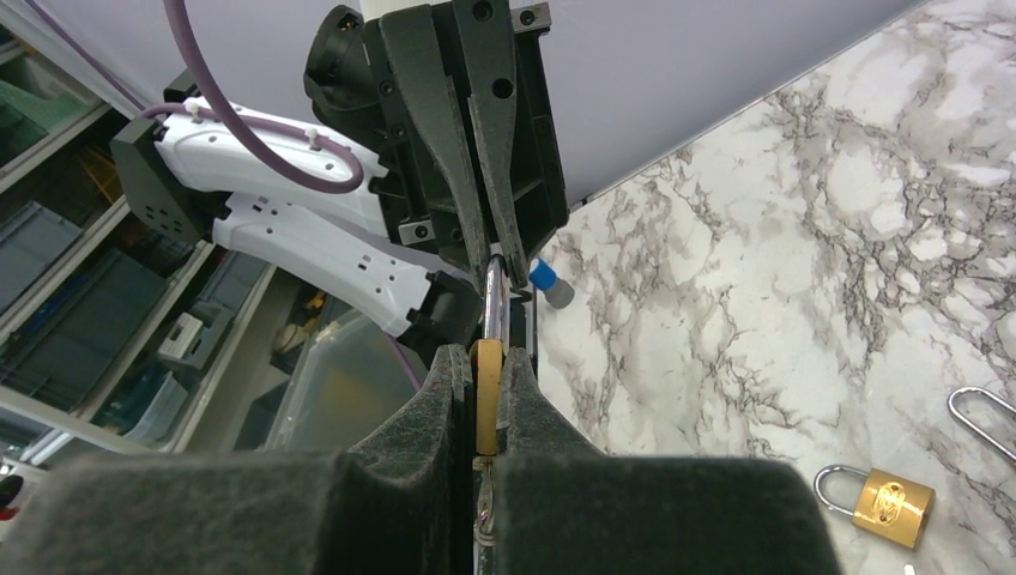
Q: Is the brass padlock more than 8cm wide, edge to edge?
A: no
Q: What's the depth to the brass padlock?
A: about 29.3cm
